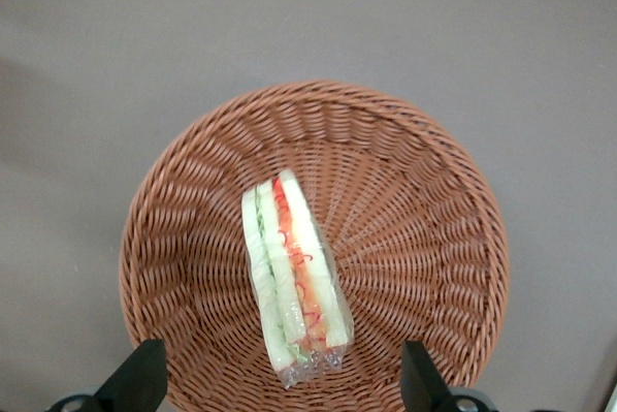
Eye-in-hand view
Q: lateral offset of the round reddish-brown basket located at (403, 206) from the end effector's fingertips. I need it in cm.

right by 8.7 cm

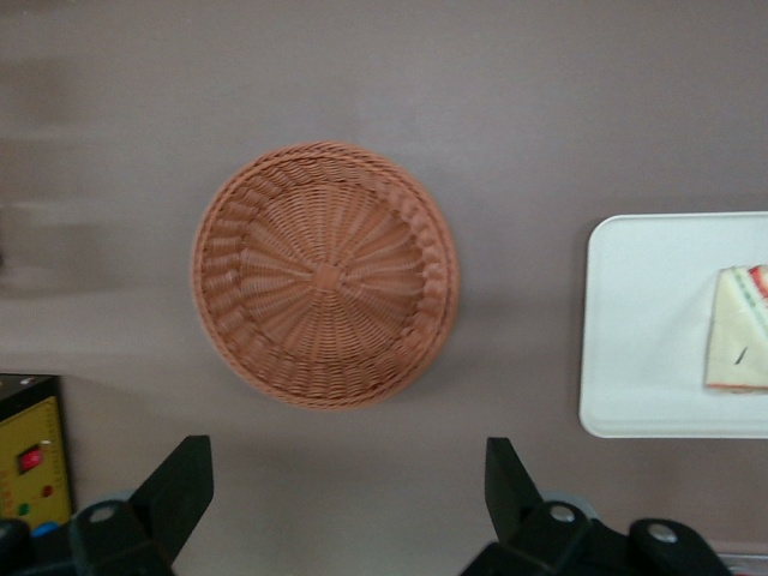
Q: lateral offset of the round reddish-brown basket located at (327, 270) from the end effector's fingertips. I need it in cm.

left by 5.6 cm

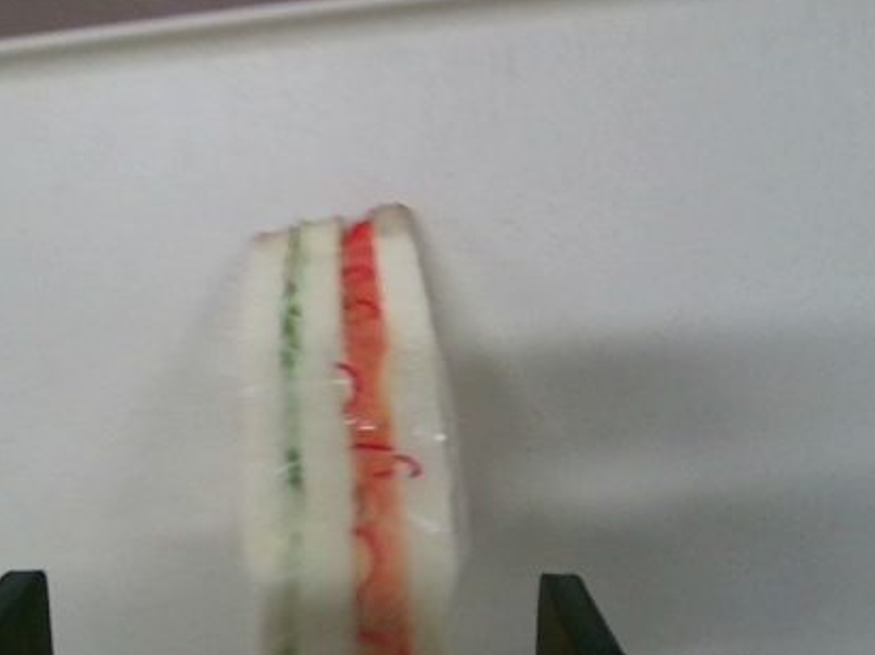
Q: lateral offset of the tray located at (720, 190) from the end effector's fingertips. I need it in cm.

right by 11.8 cm

